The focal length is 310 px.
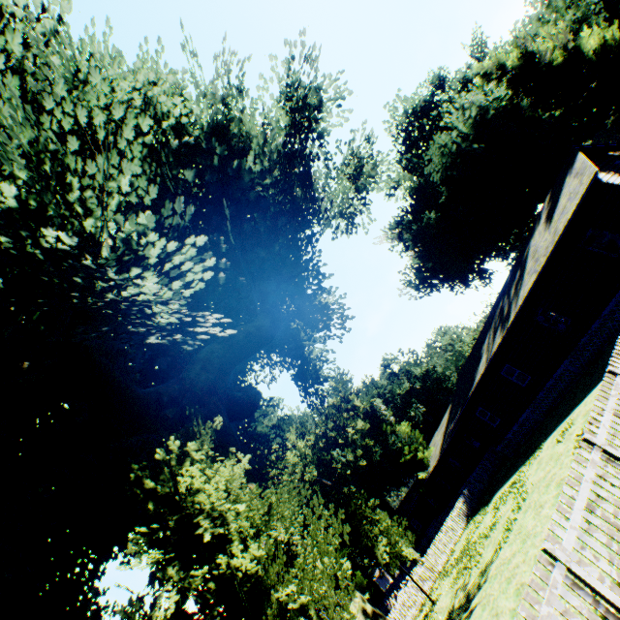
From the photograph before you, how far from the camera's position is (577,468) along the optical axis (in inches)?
215

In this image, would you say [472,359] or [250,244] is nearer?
[250,244]

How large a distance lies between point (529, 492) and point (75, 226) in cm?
1979

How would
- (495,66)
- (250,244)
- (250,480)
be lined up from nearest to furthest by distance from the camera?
(250,480) < (250,244) < (495,66)

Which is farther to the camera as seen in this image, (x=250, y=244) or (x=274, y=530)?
(x=250, y=244)

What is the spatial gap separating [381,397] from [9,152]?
53470 mm

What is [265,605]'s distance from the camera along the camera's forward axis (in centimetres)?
551

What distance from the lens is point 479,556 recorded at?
49.0 feet

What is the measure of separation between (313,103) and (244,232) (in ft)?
43.1

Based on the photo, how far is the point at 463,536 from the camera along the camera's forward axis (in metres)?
22.3

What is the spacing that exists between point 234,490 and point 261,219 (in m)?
12.8

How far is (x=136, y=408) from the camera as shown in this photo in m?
12.8

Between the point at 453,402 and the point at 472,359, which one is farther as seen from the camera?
the point at 453,402

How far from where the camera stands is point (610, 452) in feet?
18.4

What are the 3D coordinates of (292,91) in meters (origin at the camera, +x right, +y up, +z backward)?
(-1.21, 14.77, -20.95)

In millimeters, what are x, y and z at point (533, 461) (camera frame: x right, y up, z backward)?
(11795, -8008, -16375)

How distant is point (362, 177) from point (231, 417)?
1837 cm

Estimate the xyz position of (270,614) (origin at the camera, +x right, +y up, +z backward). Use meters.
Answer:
(-0.65, -5.02, -5.11)

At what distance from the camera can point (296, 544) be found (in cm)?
955

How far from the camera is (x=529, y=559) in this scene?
29.3 feet

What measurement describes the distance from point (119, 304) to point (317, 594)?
7731 millimetres

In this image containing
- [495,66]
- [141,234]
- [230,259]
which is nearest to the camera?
[141,234]

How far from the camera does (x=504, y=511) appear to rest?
15.4 m
